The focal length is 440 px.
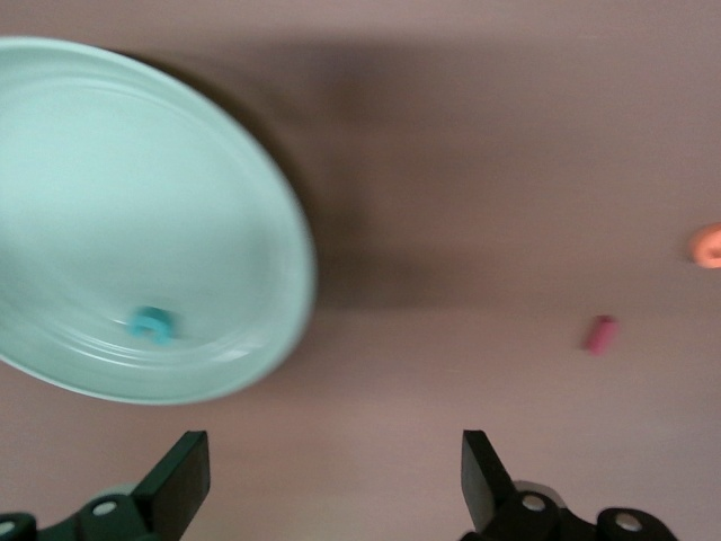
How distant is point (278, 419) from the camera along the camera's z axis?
31.3cm

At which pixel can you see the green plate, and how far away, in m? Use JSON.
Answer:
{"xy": [135, 214], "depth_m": 0.223}

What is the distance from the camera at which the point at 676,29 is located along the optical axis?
0.619ft

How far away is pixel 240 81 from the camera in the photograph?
7.64 inches

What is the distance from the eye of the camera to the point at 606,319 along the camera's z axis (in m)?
0.273

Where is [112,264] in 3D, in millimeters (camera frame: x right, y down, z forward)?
(-138, -6, 237)

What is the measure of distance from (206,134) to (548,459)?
1.115ft

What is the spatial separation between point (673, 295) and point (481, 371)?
12.5cm

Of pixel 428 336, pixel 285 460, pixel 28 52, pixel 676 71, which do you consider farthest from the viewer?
pixel 285 460

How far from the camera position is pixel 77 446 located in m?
0.322

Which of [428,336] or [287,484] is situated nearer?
[428,336]

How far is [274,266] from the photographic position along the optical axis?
23.3cm

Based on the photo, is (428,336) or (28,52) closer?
(28,52)

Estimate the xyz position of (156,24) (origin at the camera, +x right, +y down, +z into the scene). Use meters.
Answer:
(-0.087, -0.105, 0.181)

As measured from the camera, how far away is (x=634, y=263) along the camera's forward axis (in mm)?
252

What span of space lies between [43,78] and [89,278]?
105 mm

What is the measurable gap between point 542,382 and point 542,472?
0.107 m

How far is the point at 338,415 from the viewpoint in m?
0.312
